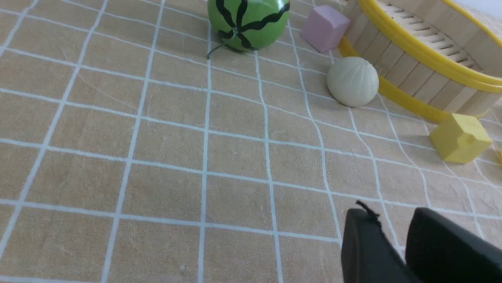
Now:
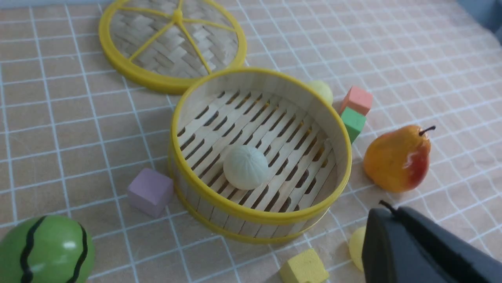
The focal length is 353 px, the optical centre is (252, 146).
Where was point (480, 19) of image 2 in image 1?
out of view
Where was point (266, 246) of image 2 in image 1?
[416, 115]
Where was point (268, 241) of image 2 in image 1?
[423, 108]
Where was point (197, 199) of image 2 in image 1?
[372, 37]
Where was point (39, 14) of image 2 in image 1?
out of view
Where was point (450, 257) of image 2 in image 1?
on the gripper
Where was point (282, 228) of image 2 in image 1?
[449, 89]
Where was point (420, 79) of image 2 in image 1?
out of view
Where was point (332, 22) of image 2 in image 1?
hidden
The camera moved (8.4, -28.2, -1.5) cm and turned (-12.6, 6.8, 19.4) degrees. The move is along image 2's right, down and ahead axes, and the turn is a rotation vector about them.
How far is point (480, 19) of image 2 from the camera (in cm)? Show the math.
Same point in image 1: out of view, so can't triangulate
Depth by eye ≈ 85.2 cm
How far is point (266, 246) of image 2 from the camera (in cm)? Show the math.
Same point in image 1: (416, 115)
Lens distortion: small
Without the rotation = (416, 115) rotated by (12.6, -6.8, -19.4) degrees = (344, -9)
Parallax in y = -9 − 246 = -255 px
Pixels from centre = -9 − 146 = -155 px
Depth = (focal length × move down − pixels from centre × move ahead) ÷ parallax = (353 × (-28.2) − (-155) × (-1.5)) ÷ (-255) = (-9954.6 − 232.5) ÷ (-255) = -10187.1 ÷ (-255) = 39.9 cm
